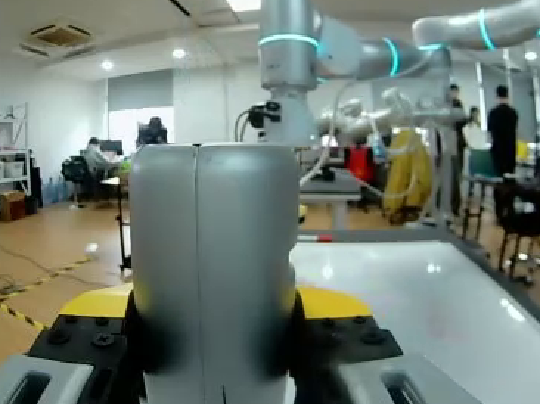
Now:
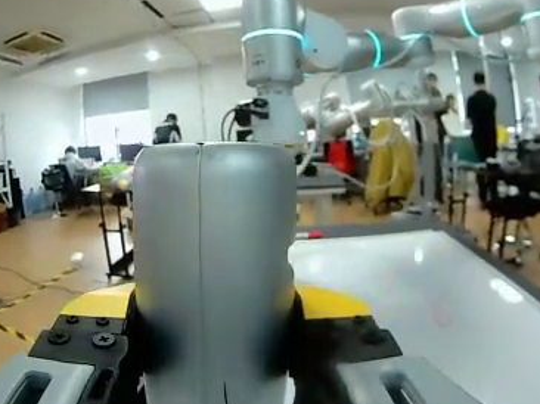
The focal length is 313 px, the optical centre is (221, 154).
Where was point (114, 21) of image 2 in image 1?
[141, 17]
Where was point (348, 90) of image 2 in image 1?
[372, 97]
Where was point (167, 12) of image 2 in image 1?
[194, 11]
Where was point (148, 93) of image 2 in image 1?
[172, 90]
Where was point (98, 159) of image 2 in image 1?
[119, 153]
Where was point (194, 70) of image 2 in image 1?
[219, 69]
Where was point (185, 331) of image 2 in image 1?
moved
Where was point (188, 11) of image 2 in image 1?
[215, 10]
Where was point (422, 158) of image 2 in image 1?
[440, 169]
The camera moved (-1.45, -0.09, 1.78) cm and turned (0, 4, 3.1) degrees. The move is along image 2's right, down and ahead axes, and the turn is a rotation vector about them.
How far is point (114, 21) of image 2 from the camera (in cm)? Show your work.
Same point in image 1: (141, 17)
Lens distortion: too large to triangulate
Depth: about 348.9 cm
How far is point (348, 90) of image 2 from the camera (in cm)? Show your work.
Same point in image 1: (372, 97)
Lens distortion: too large to triangulate
Depth: about 440.6 cm
